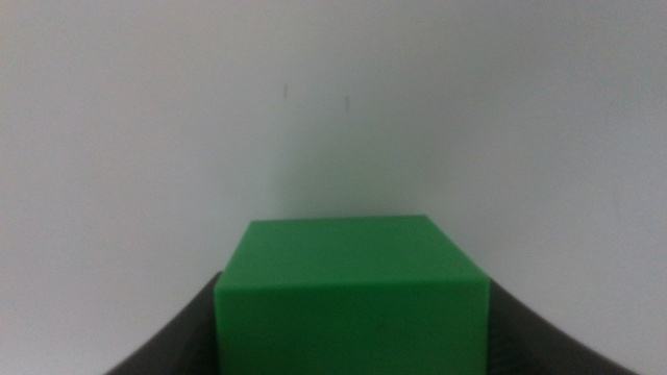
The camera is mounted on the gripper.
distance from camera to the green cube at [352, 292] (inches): 3.7
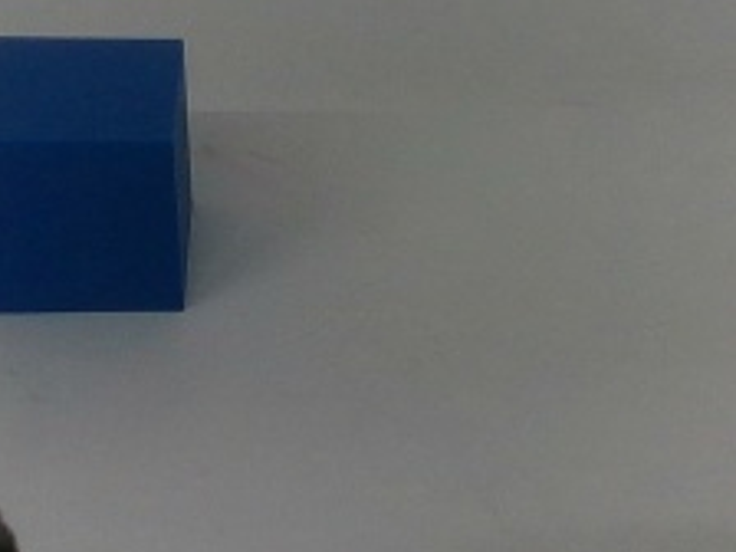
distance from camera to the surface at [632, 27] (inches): 21.0
